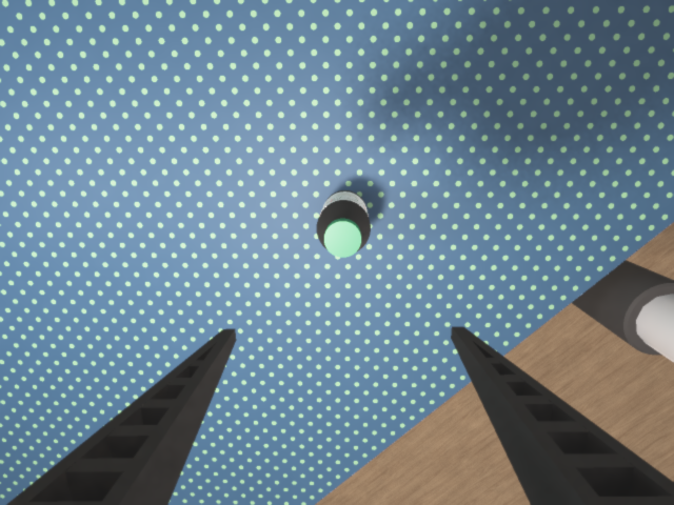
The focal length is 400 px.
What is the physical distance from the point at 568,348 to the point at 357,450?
1270mm

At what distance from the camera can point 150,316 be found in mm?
495

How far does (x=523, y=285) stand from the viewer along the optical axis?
18.49 inches

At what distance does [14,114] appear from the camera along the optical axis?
1.431 ft

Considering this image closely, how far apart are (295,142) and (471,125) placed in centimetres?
18.9

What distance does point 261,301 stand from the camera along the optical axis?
19.10 inches

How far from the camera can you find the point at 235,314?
1.609 feet

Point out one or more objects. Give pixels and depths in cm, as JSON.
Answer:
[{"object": "bottle", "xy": [343, 229], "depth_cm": 32.0}]

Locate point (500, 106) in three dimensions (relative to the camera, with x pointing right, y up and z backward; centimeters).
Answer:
(17.2, 15.3, -41.9)

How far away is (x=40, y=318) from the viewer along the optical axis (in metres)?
0.500

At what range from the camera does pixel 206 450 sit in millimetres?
545

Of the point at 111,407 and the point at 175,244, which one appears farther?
the point at 111,407

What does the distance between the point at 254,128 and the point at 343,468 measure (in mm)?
455

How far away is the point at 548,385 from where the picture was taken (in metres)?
1.533

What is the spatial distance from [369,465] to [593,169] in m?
1.570

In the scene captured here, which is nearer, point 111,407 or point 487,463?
point 111,407

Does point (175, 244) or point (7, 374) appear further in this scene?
point (7, 374)

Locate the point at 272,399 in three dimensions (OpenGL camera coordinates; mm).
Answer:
(-84, -192, -521)
